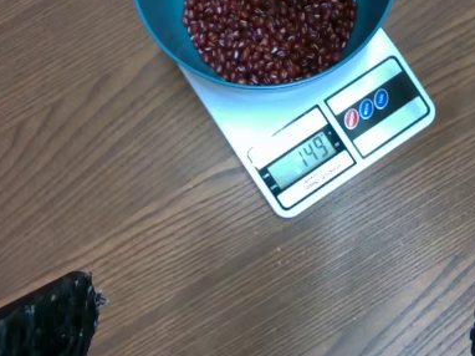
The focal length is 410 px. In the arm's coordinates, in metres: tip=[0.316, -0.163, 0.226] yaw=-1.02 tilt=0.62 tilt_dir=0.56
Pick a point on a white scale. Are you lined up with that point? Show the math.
White scale: pixel (392, 128)
Spot straight below the gripper: (295, 243)
Gap right in the image ~ 0.077 m
Gap up in the image ~ 0.090 m
Image right, in the arm's axes = (cos(yaw), sin(yaw)) = (cos(-1.02), sin(-1.02)) = (0.523, -0.852)
Image up, in the arm's axes = (-sin(yaw), cos(yaw)) = (0.852, 0.523)
Move = gap right * image right + gap up * image up = 0.077 * (0.523, -0.852) + 0.090 * (0.852, 0.523) = (0.117, -0.019) m
Target = tip + move = (0.316, -0.163) + (0.117, -0.019) = (0.433, -0.182) m
Distance to move = sqrt(0.117**2 + (-0.019)**2) = 0.119 m
Lined up (within 0.02 m)? 0.119 >= 0.02, so no
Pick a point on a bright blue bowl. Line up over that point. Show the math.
Bright blue bowl: pixel (162, 15)
Spot straight below the gripper: (295, 243)
Gap right in the image ~ -0.090 m
Gap up in the image ~ 0.154 m
Image right, in the arm's axes = (cos(yaw), sin(yaw)) = (cos(-1.02), sin(-1.02)) = (0.523, -0.852)
Image up, in the arm's axes = (-sin(yaw), cos(yaw)) = (0.852, 0.523)
Move = gap right * image right + gap up * image up = -0.090 * (0.523, -0.852) + 0.154 * (0.852, 0.523) = (0.084, 0.157) m
Target = tip + move = (0.316, -0.163) + (0.084, 0.157) = (0.400, -0.006) m
Distance to move = sqrt(0.084**2 + 0.157**2) = 0.178 m
Lined up before moving (within 0.02 m)? 0.178 >= 0.02, so no
